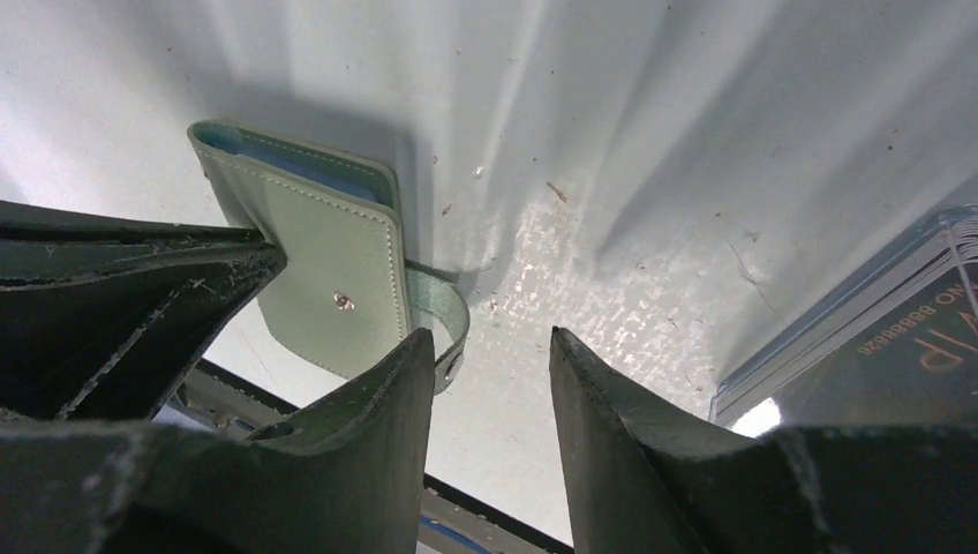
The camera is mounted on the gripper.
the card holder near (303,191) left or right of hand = left
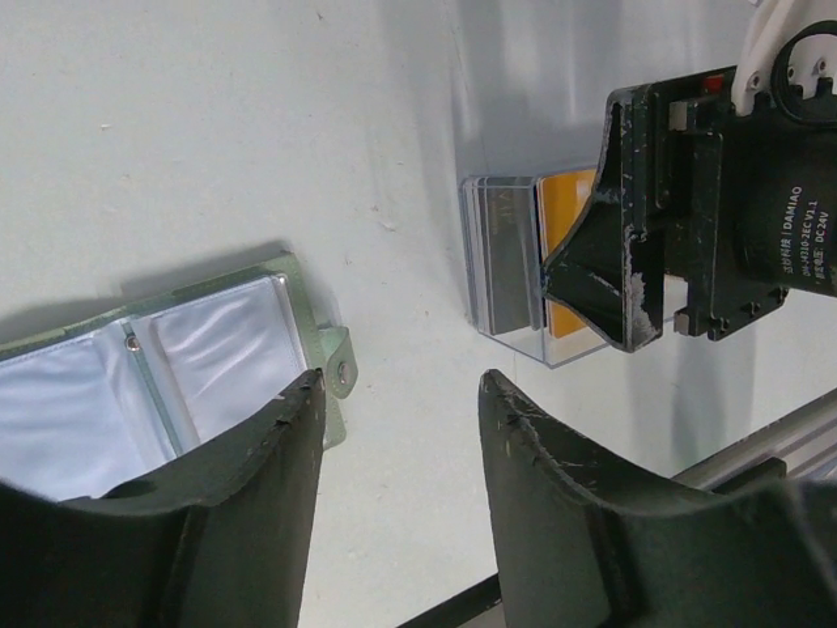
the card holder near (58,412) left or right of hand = left
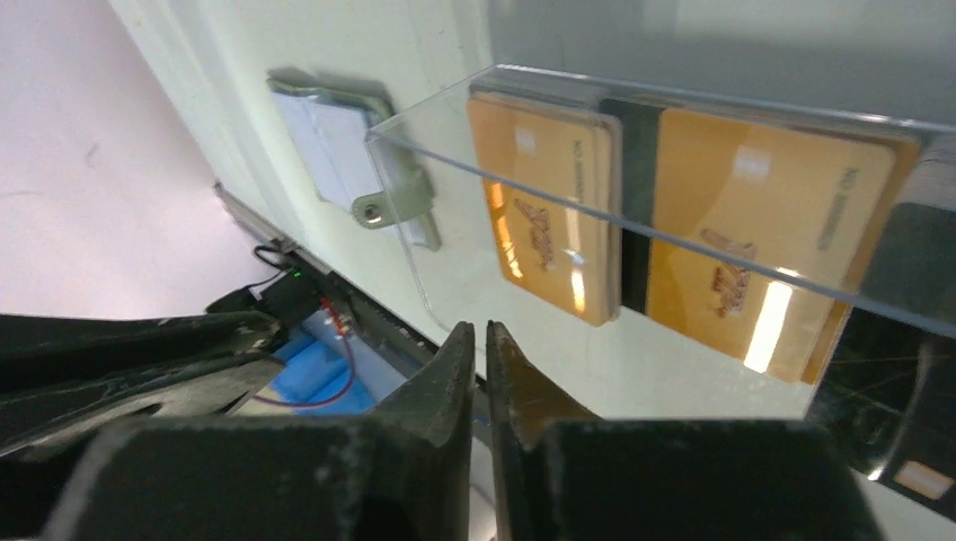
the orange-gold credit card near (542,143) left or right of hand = right
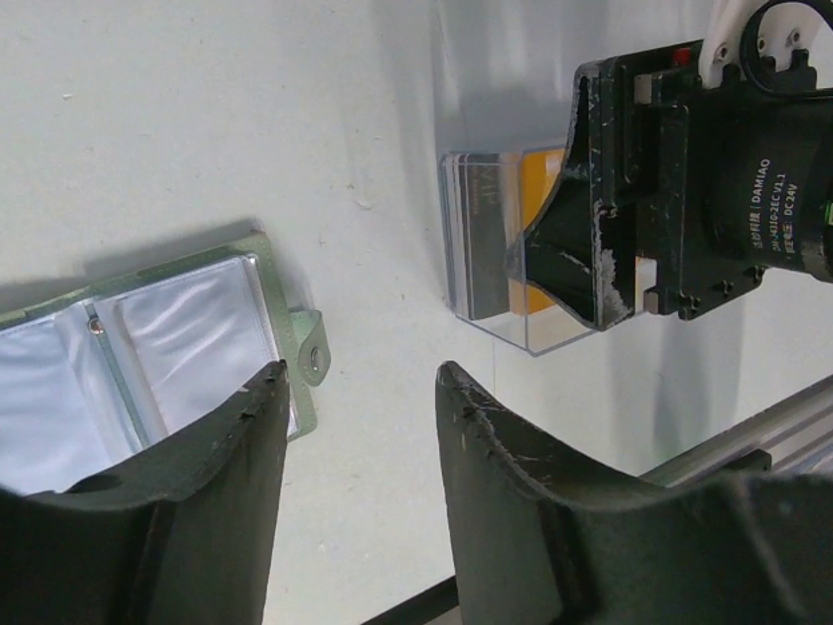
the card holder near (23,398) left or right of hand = left
